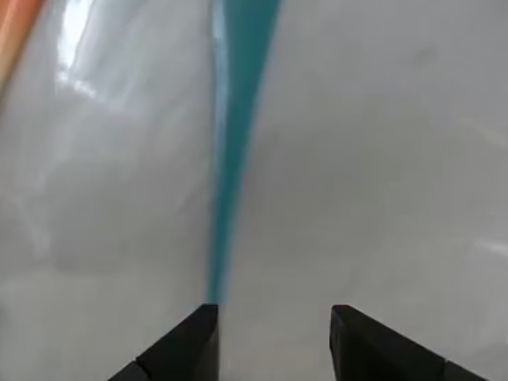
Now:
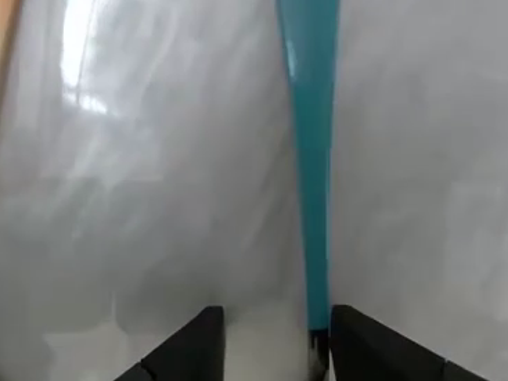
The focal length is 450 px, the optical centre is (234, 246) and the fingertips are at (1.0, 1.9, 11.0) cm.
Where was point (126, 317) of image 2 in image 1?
[74, 274]
